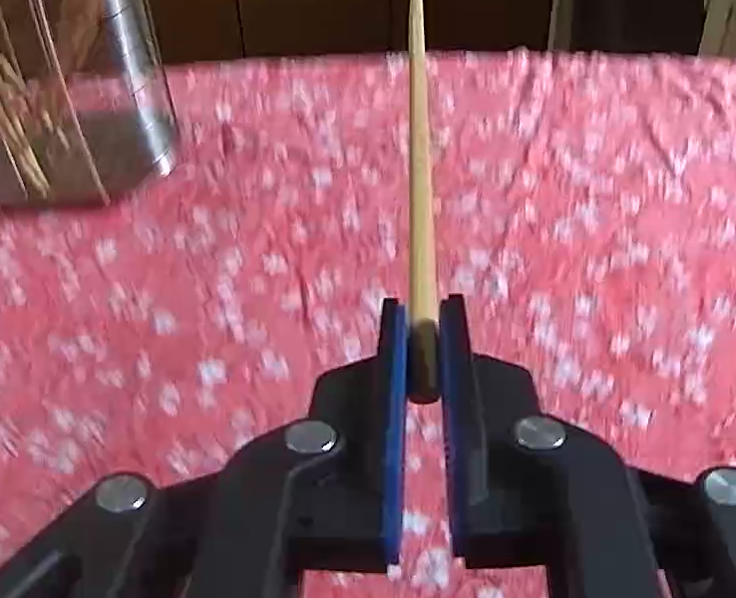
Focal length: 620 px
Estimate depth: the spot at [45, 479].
208 millimeters

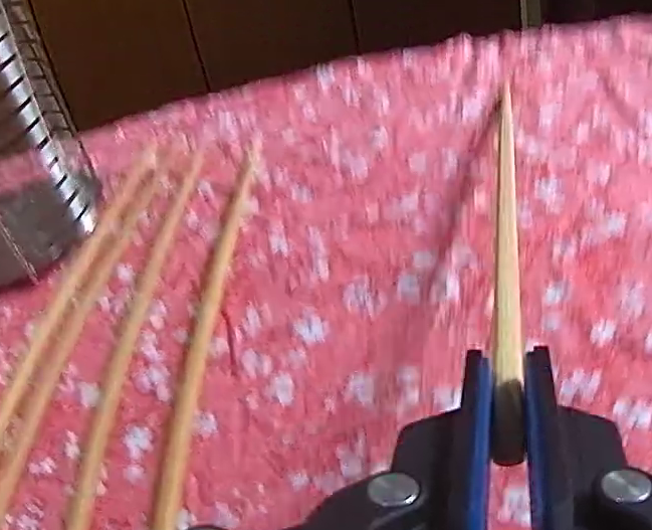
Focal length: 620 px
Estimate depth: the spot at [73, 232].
293 millimeters

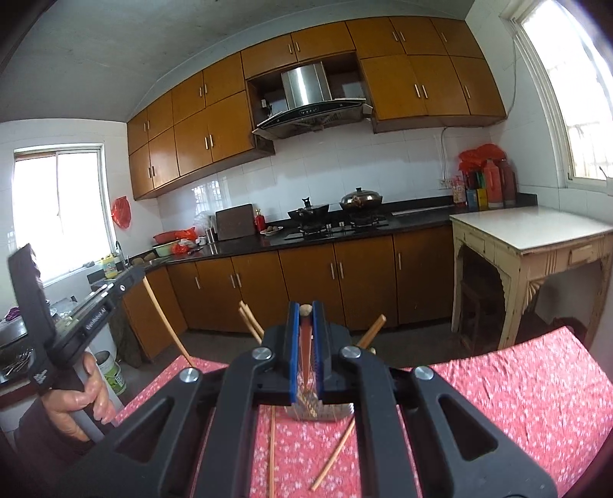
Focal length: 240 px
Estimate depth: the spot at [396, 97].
1265 millimeters

